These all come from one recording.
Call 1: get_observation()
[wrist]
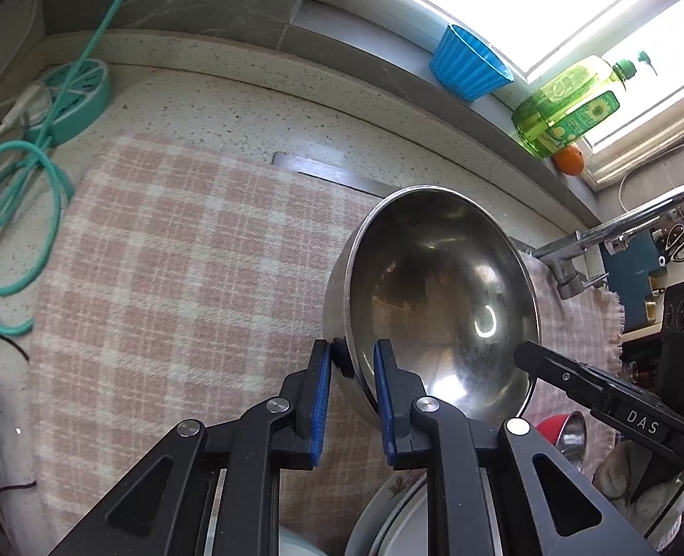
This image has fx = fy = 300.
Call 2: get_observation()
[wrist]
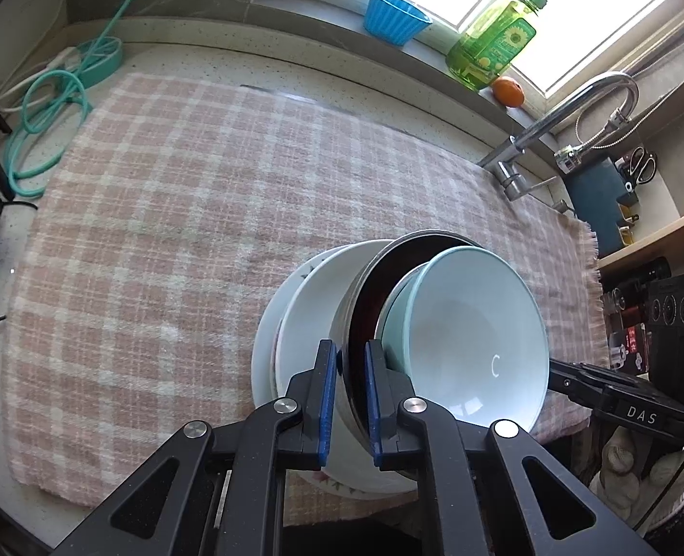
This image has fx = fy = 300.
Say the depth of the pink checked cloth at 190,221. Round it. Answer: Roughly 21 centimeters.
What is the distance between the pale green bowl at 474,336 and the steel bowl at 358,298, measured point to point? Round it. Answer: Roughly 8 centimeters.
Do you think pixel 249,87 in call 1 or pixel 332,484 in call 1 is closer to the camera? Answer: Pixel 332,484 in call 1.
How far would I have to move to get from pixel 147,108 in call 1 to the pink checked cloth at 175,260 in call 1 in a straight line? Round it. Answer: Roughly 19 centimeters.
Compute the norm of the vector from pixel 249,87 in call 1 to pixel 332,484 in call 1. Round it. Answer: Roughly 39 centimeters.
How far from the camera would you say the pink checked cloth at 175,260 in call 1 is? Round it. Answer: Roughly 17 centimeters.
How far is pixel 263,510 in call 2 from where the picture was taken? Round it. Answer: Roughly 4 centimeters.
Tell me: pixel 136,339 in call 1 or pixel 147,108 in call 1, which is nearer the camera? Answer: Pixel 136,339 in call 1.
